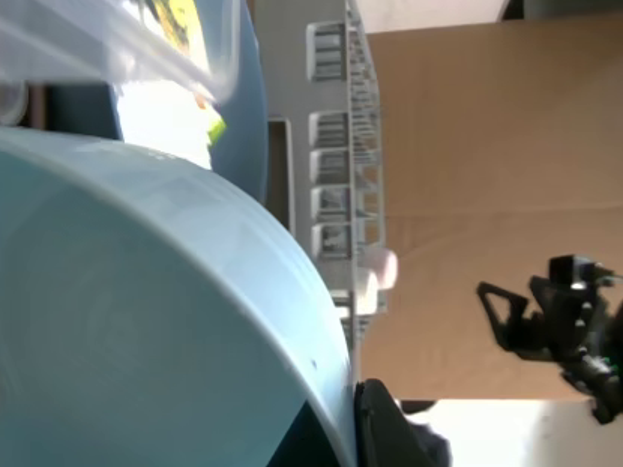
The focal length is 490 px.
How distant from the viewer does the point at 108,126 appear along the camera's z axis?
0.199m

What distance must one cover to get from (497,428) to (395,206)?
2229 millimetres

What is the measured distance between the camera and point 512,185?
100.4 centimetres

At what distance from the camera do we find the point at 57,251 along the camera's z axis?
4.71 inches

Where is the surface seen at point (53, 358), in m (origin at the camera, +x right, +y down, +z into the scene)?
(-0.066, 0.032, 0.129)

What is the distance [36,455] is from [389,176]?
98.7 centimetres

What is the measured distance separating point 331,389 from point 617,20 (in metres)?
1.185

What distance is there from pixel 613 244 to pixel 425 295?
15.70 inches

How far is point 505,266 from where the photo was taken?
39.73 inches

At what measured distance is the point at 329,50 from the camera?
51.4cm

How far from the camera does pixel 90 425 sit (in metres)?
0.130

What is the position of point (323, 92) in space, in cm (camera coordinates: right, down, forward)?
(1.4, -14.9, 51.3)

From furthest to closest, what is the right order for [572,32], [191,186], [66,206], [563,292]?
[572,32] > [563,292] > [66,206] > [191,186]

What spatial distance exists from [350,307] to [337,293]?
21 mm

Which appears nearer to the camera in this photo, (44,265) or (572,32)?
(44,265)

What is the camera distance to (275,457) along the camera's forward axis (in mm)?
63

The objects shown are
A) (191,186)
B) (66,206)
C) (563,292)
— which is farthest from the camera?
(563,292)

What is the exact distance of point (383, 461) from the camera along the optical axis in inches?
2.39

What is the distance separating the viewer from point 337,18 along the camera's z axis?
0.509 meters

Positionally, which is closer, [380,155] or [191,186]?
[191,186]

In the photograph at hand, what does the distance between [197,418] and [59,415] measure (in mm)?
37

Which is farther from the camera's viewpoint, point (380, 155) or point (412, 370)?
point (412, 370)

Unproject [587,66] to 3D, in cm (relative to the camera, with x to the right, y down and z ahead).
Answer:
(57.6, -34.8, 97.0)
